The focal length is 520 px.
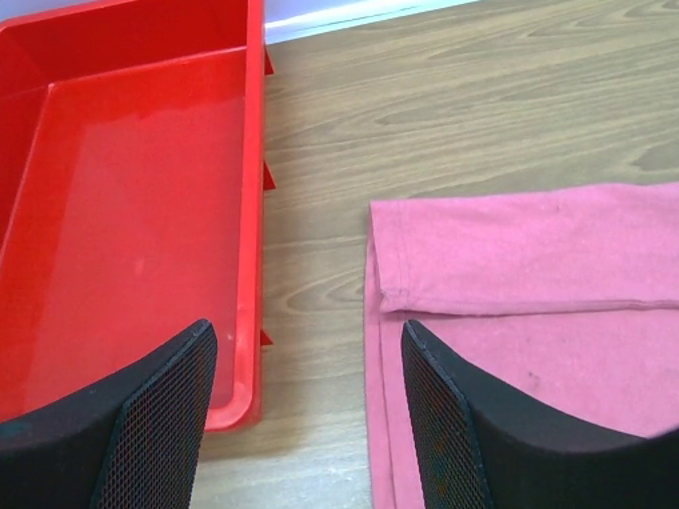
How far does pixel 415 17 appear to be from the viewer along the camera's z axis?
0.55 metres

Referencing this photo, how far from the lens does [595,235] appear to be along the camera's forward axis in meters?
0.40

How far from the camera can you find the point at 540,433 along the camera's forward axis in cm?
7.2

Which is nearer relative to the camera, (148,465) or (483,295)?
(148,465)

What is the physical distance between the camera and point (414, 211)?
0.43 m

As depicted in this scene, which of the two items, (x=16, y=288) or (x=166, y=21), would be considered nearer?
(x=16, y=288)

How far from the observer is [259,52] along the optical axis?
448 mm

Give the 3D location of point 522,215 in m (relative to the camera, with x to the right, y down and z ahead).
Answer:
(0.143, -0.031, 0.413)

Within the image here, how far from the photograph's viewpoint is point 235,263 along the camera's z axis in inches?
17.09

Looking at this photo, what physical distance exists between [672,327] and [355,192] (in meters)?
0.26

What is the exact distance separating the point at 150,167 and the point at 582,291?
396 millimetres

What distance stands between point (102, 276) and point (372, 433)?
0.27 m

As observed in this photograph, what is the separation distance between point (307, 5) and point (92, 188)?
11.92 inches

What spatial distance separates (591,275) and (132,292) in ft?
1.19

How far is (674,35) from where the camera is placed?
487mm

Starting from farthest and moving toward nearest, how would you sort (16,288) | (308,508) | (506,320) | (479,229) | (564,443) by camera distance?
(16,288) → (479,229) → (506,320) → (308,508) → (564,443)

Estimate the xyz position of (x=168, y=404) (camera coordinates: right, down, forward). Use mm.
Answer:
(-35, 31, 104)

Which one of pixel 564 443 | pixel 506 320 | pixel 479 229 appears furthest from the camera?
pixel 479 229

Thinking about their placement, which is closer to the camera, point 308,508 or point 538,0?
point 308,508

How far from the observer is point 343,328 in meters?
0.40

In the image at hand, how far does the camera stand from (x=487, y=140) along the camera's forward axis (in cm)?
46.2

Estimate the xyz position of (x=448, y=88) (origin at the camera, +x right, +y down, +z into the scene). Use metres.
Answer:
(0.103, -0.157, 0.499)

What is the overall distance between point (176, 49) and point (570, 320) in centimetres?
47.3
